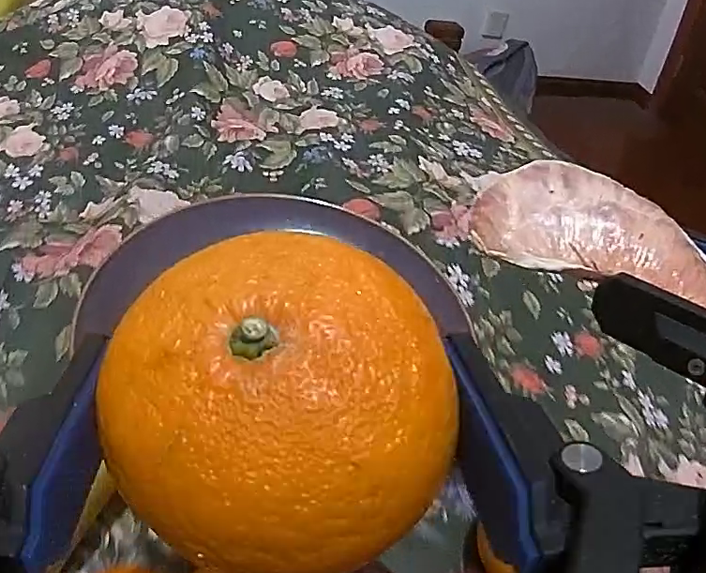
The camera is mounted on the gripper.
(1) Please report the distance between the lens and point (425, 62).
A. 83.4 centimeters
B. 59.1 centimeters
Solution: B
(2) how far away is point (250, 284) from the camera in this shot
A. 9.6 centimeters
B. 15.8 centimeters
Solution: A
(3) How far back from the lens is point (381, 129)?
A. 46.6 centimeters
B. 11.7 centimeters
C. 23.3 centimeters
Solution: A
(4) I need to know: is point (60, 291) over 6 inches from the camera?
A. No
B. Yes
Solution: B
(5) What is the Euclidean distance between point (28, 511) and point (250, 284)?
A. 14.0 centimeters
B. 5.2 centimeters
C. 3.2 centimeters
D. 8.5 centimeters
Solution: B
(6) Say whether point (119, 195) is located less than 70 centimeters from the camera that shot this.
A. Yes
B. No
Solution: A
